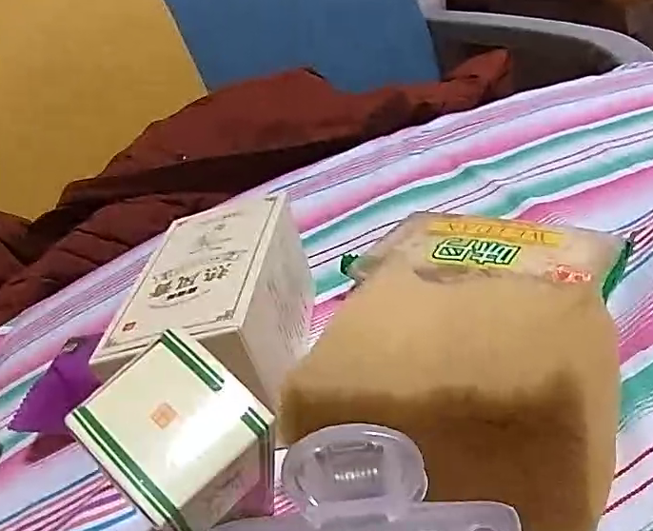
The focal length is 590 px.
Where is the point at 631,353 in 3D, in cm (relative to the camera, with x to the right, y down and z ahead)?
(9.5, 2.3, 16.5)

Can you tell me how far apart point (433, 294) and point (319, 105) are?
15.90 inches

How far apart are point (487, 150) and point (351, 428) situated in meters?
0.256

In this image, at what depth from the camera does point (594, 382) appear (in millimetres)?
105

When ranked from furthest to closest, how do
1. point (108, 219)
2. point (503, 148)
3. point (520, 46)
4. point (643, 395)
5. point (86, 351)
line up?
point (520, 46) → point (108, 219) → point (503, 148) → point (86, 351) → point (643, 395)

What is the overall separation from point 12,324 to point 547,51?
64.3 cm

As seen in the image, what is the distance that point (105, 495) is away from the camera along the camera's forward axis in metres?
0.182

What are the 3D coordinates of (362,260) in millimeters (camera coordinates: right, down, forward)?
(14, -2, 229)

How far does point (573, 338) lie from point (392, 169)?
0.243 m

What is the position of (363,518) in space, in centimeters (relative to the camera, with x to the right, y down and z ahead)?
(0.7, 4.7, 10.3)

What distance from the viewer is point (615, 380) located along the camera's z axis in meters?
0.119

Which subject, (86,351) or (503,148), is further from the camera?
(503,148)

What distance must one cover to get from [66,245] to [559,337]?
44.4 cm

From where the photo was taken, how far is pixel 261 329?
17.0 cm

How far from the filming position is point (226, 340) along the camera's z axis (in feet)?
0.516

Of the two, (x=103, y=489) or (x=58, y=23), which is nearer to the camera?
(x=103, y=489)

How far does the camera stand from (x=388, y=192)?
12.45 inches

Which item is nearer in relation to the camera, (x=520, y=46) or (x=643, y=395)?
(x=643, y=395)

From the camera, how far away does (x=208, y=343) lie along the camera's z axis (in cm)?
15.8

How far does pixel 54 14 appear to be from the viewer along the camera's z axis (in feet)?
2.563

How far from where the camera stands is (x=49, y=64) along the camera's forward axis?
2.589 feet

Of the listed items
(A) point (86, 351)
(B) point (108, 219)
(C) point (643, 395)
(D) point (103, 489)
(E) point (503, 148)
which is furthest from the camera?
(B) point (108, 219)
